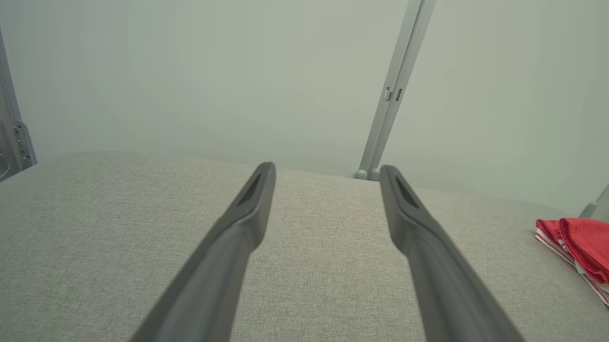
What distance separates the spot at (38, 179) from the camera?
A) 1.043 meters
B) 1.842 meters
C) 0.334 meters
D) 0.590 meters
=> C
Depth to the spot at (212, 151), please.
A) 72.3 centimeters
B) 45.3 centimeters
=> A
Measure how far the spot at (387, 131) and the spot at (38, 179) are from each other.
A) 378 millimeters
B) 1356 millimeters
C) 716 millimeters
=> C
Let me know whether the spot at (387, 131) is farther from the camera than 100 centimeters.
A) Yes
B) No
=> B
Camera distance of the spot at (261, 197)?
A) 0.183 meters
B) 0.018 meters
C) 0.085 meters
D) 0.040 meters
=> C
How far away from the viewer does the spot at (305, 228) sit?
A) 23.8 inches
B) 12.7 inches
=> B
